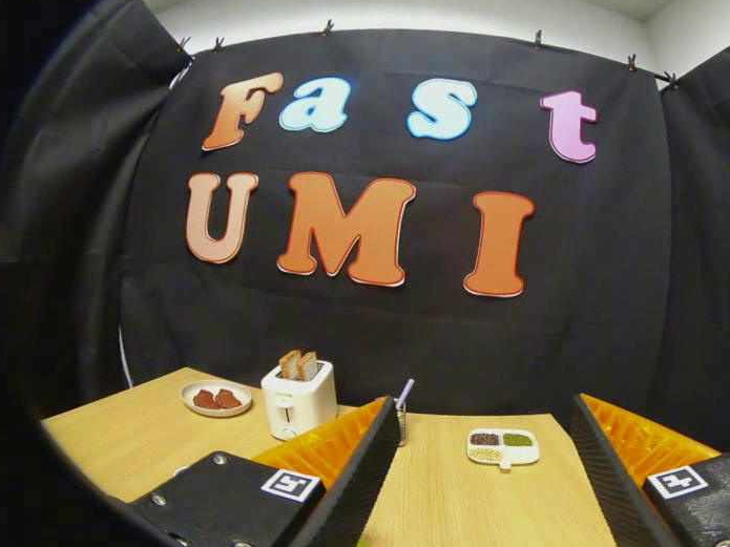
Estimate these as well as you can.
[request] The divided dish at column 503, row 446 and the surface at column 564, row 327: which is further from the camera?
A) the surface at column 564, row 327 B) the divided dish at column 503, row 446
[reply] A
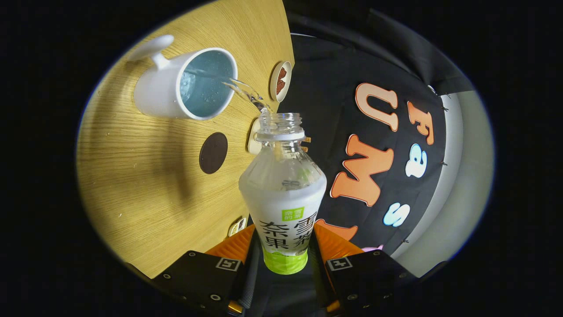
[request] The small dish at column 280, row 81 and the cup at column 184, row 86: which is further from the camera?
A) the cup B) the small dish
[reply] B
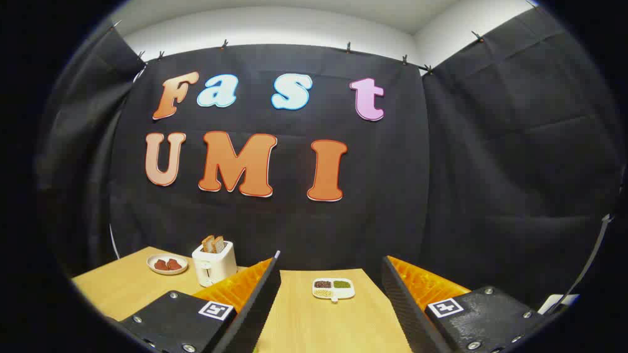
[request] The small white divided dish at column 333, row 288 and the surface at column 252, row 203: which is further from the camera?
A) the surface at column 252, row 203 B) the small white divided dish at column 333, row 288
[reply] A
